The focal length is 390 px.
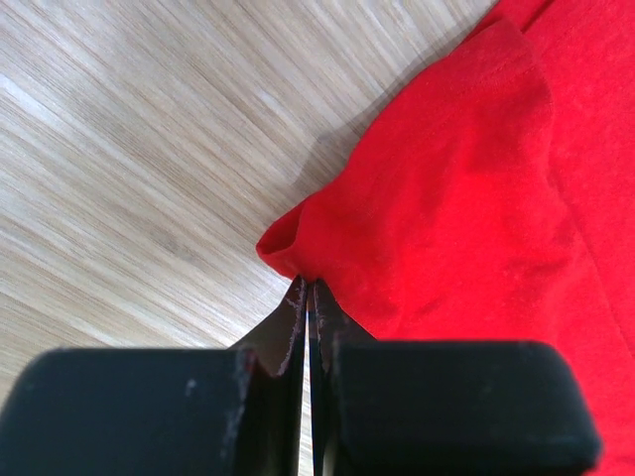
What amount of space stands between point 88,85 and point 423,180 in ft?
0.408

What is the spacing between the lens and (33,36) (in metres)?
0.112

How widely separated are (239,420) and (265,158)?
11.7cm

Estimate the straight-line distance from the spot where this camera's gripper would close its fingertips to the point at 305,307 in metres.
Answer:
0.025

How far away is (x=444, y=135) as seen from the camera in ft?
0.502

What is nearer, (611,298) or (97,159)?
(97,159)

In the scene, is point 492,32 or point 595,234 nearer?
point 492,32

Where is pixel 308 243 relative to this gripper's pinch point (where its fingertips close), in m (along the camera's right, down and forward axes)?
(-0.001, -0.017, 0.000)

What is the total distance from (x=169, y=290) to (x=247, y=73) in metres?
0.087

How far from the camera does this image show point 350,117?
0.463ft

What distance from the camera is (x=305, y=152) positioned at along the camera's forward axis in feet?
0.469

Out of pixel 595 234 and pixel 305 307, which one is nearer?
pixel 305 307

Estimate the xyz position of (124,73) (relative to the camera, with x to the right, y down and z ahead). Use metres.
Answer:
(-0.061, -0.052, 0.121)

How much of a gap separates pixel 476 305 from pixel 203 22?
17.2 cm

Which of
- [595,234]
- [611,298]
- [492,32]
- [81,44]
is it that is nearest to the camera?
[81,44]

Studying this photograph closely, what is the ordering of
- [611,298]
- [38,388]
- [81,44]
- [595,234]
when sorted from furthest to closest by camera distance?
[611,298], [595,234], [81,44], [38,388]

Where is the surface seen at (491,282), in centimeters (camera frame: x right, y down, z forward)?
(8.6, 2.1, 19.2)

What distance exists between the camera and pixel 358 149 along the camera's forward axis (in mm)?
145

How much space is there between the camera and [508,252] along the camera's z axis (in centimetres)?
18.6

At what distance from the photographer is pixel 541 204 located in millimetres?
174

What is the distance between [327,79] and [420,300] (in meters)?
0.111

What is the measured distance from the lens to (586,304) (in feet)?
0.703

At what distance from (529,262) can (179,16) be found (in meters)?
0.181

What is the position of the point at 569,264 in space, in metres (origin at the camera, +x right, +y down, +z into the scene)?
(0.125, 0.012, 0.192)

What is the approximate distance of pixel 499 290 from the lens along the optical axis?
195 millimetres

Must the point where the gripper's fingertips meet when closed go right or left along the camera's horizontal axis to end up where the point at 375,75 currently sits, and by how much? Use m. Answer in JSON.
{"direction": "right", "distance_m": 0.023}

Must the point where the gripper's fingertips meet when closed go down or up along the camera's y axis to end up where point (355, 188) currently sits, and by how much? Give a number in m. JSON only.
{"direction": "up", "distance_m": 0.038}
